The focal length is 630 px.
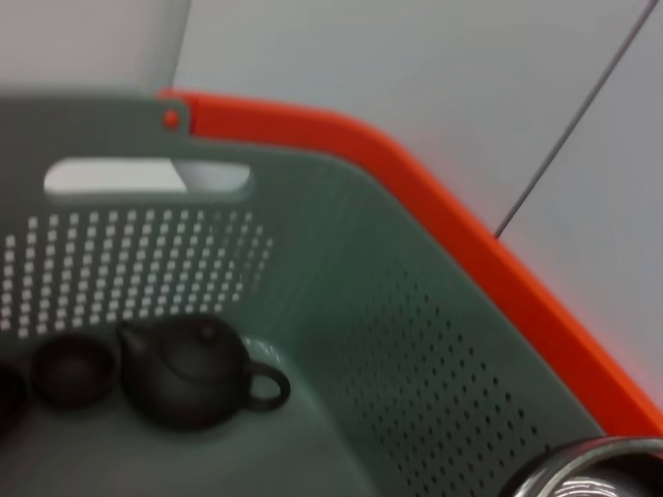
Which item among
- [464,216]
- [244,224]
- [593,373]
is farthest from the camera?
[244,224]

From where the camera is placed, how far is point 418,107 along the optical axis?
380 millimetres

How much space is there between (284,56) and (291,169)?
0.156m

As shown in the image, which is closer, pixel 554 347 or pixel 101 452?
pixel 554 347

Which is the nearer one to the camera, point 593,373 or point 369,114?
point 593,373

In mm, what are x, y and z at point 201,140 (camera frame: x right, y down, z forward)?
(-72, -58, 331)

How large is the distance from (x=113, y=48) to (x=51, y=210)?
0.315 m

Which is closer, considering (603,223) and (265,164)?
(603,223)

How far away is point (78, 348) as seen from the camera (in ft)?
1.262

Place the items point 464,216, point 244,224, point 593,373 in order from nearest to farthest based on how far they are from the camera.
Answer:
point 593,373 < point 464,216 < point 244,224

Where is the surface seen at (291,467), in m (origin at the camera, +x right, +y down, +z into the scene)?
(-0.029, 0.137, 0.400)

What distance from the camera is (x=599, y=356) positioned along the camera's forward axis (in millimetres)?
287

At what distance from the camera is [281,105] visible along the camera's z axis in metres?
0.353

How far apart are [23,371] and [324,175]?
0.210m

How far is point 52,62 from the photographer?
0.558 m

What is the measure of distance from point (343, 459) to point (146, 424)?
0.424 feet

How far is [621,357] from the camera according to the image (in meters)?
0.291

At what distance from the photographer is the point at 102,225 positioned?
0.340 metres

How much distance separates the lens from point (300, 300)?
0.437 meters

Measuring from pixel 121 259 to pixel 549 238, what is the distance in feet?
0.774

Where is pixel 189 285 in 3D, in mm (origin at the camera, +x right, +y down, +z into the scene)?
(-95, 22, 402)

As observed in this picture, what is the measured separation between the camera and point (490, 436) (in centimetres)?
33.1

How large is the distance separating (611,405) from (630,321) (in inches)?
1.53
